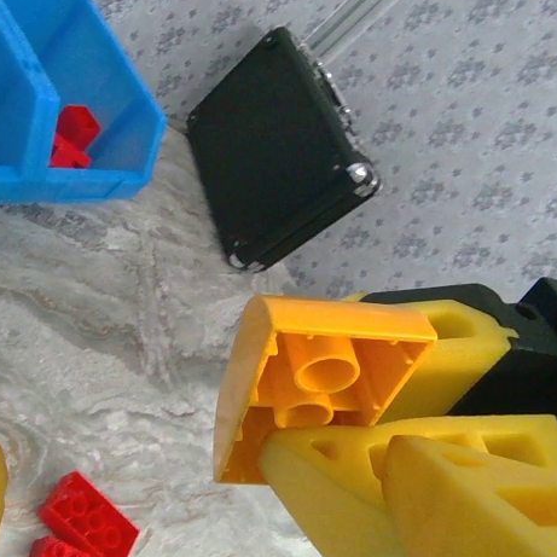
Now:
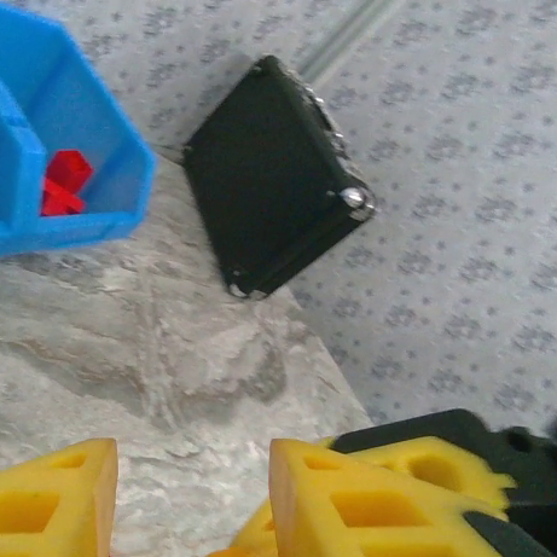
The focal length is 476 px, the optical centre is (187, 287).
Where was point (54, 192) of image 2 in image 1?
[62, 146]
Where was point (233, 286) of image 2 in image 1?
[233, 257]
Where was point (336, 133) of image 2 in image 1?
[345, 108]
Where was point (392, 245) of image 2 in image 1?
[388, 228]
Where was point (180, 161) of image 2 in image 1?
[184, 130]
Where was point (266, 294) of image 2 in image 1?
[264, 266]
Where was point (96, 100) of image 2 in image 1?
[107, 57]
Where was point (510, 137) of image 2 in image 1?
[513, 125]
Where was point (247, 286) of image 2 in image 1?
[246, 257]
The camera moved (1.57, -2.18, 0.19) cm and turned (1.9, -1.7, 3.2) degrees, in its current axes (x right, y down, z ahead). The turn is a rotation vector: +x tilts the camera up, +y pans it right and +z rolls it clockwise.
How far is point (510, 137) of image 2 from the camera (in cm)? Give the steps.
Match in image 1: (513, 125)
Lens distortion: small
Without the rotation = (513, 125) rotated by (-1.9, 1.7, -3.2) degrees = (521, 121)
Shift in y = 121 − 137 = -16 px
Pixels from centre = 121 − 287 = -166 px
Depth = (focal length × move down − pixels from centre × move ahead) ÷ shift = (476 × (-2.18) − (-166) × 0.19) ÷ (-16) = (-1037.68 − (-31.54)) ÷ (-16) = -1006.14 ÷ (-16) = 62.9 cm
